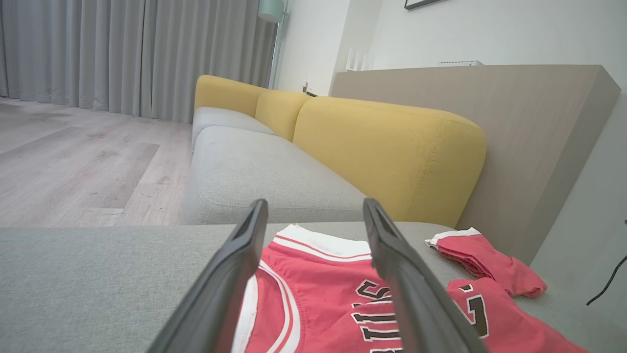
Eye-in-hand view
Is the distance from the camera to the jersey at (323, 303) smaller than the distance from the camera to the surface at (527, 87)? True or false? True.
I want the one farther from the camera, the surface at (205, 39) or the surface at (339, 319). The surface at (205, 39).
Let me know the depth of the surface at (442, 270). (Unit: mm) 391mm.
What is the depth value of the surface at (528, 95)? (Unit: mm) 752mm.
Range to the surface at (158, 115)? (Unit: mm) 2990mm.
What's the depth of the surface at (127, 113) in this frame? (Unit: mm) 2818mm.
